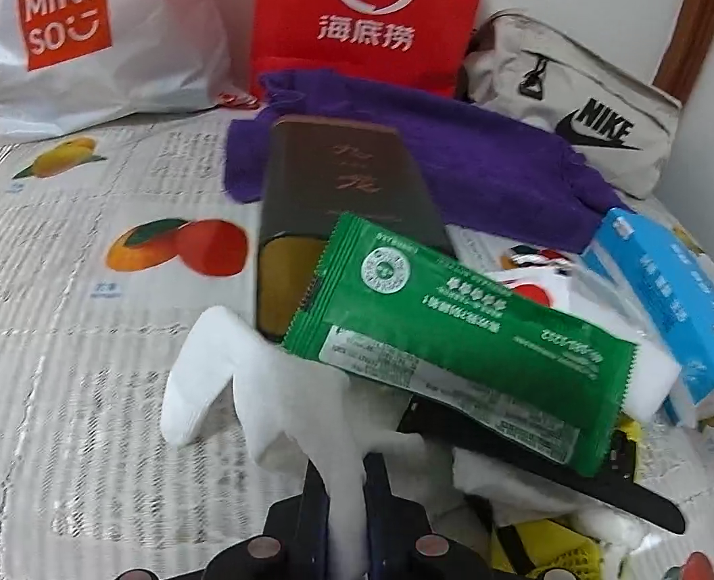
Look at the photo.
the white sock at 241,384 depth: 0.115 m
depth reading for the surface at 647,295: 0.237 m
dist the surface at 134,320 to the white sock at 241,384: 0.099 m
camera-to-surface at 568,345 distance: 0.132 m
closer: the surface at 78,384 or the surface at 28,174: The surface at 78,384
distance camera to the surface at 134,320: 0.180 m
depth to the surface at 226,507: 0.128 m
